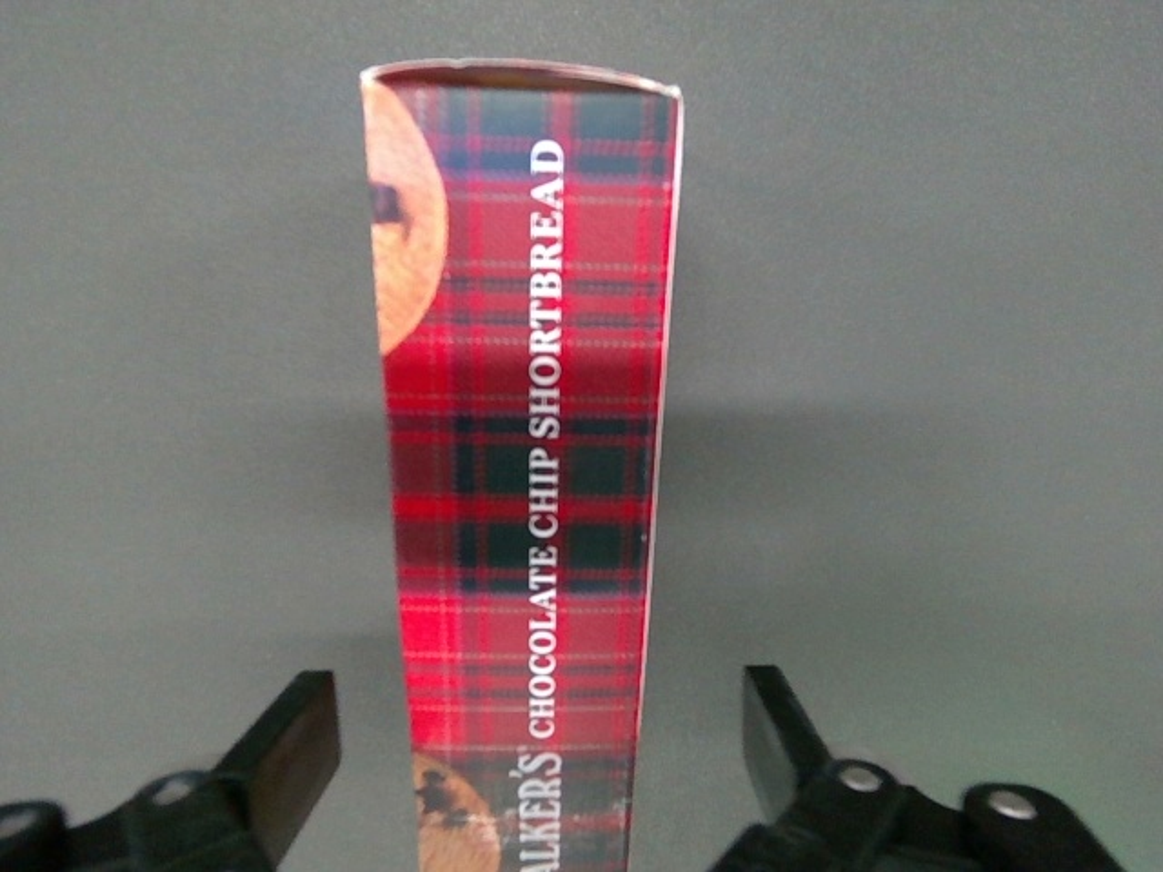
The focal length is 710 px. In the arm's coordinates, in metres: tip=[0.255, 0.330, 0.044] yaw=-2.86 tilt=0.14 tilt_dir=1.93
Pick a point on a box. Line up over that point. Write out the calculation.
Box: pixel (522, 177)
Going straight down, the gripper lands at: (534, 671)
Gap right in the picture ≈ 0.003 m
Gap up in the picture ≈ 0.105 m
Picture right, in the arm's axes = (cos(yaw), sin(yaw)) = (cos(-2.86), sin(-2.86)) = (-0.961, -0.278)
Picture up, in the arm's axes = (-sin(yaw), cos(yaw)) = (0.278, -0.961)
Move = gap right × picture right + gap up × picture up = 0.003 × (-0.961, -0.278) + 0.105 × (0.278, -0.961) = (0.026, -0.102) m
Target = tip + move = (0.255, 0.330) + (0.026, -0.102) = (0.281, 0.228) m
Length of the move = √(0.026² + (-0.102)²) = 0.105 m
Already lined up (within 0.02 m)? 0.105 ≥ 0.02, so no
